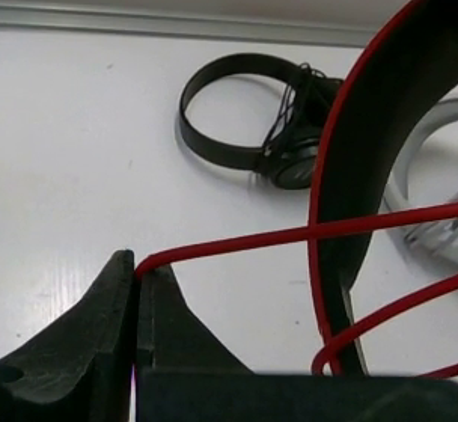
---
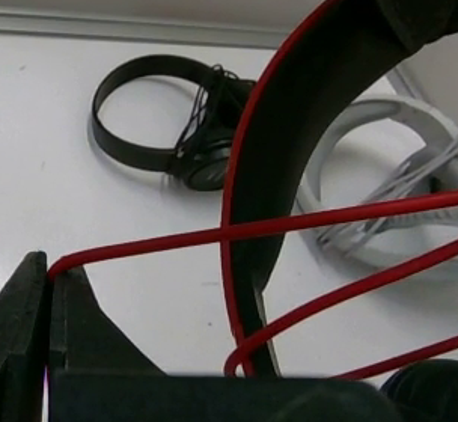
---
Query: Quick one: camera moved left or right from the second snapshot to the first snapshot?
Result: left
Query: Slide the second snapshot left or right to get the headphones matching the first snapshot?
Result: right
